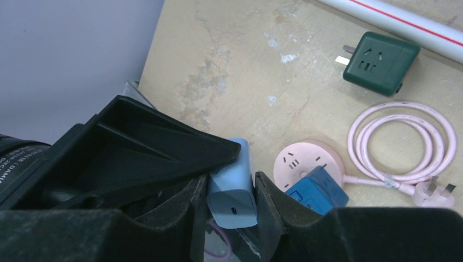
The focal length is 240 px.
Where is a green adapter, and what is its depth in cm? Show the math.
Pixel: (380, 63)
Endpoints: (365, 87), (385, 36)
Size in the image = sqrt((385 - 365)^2 + (87 - 36)^2) = 55 px
Real size ≈ 5.5 cm
Distance = focal length * real size / size in the image = 240 * 5.5 / 55 = 24.0 cm
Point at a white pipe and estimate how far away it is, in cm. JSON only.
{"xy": [438, 37], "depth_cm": 24.5}
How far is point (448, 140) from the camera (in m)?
0.27
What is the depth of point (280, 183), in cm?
36.7
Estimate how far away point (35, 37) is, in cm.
42.2
